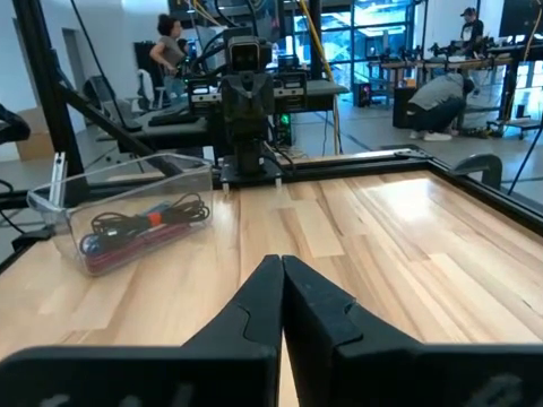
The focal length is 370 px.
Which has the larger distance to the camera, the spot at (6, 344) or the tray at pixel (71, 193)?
The tray at pixel (71, 193) is further.
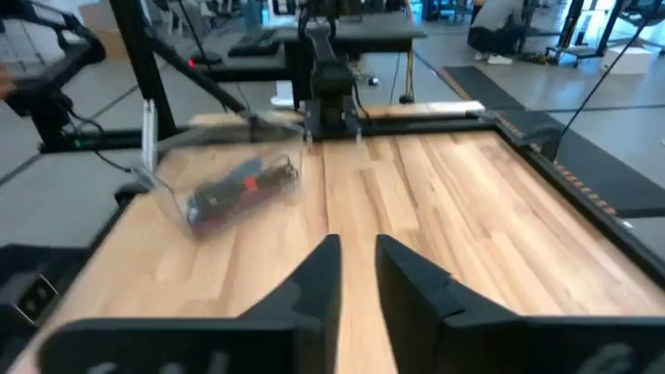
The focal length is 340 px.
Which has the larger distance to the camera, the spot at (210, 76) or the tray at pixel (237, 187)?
The spot at (210, 76) is further.
